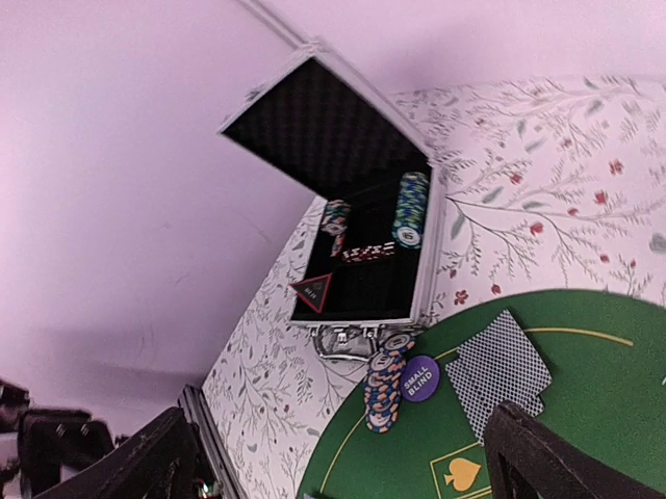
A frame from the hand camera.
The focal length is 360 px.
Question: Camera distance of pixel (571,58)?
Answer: 32.6 cm

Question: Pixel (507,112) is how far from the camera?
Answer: 41.0 cm

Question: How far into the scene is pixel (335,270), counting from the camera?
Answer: 48.4 cm

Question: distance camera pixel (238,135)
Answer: 45.6 cm

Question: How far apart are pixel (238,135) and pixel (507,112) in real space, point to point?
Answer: 36.4 cm

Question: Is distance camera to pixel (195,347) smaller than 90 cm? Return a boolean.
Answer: true

